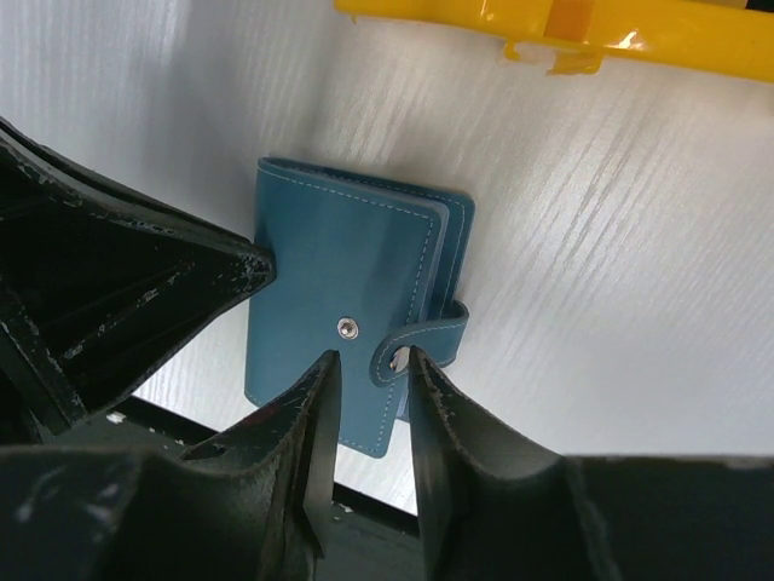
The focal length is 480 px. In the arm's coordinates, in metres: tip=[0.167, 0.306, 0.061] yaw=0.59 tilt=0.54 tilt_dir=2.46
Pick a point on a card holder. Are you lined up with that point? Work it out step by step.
Card holder: at (369, 248)
Spot straight below the gripper: (384, 334)
Error right in the picture: about -0.008 m
Error up in the picture: about 0.027 m
Picture right, in the arm's axes = (cos(yaw), sin(yaw)) = (cos(0.59), sin(0.59)) = (0.831, 0.556)
Picture up, in the arm's axes = (-sin(yaw), cos(yaw)) = (-0.556, 0.831)
Move = error right * picture right + error up * picture up = -0.008 * (0.831, 0.556) + 0.027 * (-0.556, 0.831) = (-0.022, 0.018) m
Goal = tip + move = (0.167, 0.306) + (-0.022, 0.018) = (0.145, 0.324) m
Length of the move = sqrt((-0.022)^2 + 0.018^2) = 0.028 m
Lined up (within 0.02 m)? 0.028 >= 0.02, so no
